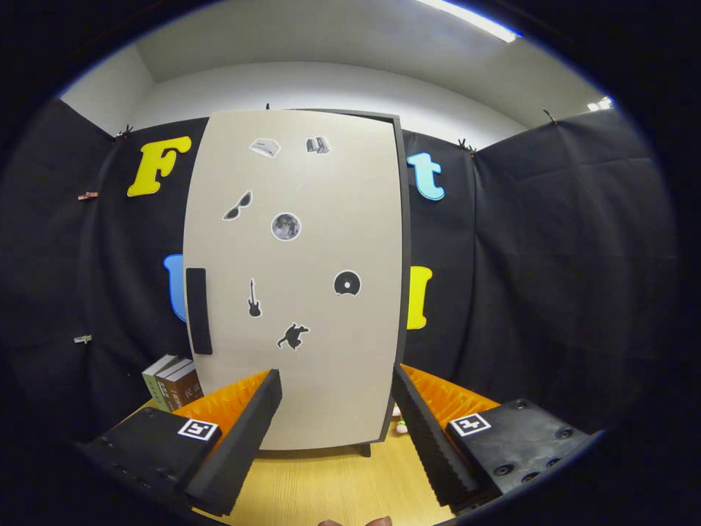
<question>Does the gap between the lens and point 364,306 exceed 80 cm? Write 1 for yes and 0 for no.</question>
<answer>0</answer>
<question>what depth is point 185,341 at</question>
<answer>71.5 cm</answer>
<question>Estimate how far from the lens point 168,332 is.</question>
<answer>69.7 cm</answer>
